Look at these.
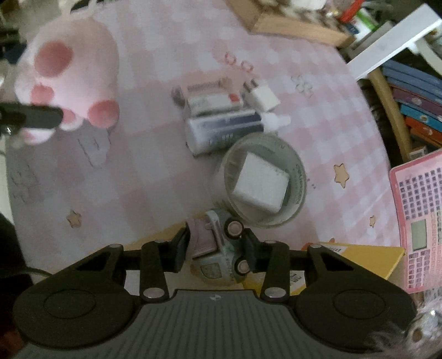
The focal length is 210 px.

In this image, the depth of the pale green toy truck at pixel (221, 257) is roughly 0.127 meters.
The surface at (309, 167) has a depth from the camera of 0.240 meters.
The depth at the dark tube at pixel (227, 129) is 0.182 meters.
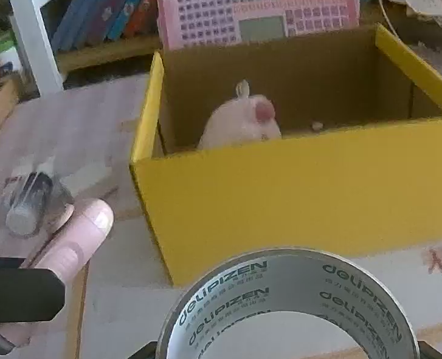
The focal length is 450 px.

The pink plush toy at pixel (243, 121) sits 0.403 meters from the camera.
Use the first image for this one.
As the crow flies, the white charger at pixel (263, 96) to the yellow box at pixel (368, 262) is 0.194 meters.
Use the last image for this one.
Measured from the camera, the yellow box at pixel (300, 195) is 0.305 meters away.
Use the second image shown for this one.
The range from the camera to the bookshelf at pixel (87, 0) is 0.755 meters.
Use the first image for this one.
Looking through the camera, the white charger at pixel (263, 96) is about 0.206 meters away.
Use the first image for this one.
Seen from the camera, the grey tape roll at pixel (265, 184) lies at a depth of 0.189 meters.
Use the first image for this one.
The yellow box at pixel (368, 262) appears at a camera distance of 0.127 meters.
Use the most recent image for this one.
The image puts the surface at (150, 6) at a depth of 0.764 meters.
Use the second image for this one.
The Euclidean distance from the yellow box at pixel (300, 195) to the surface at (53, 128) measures 0.458 meters.
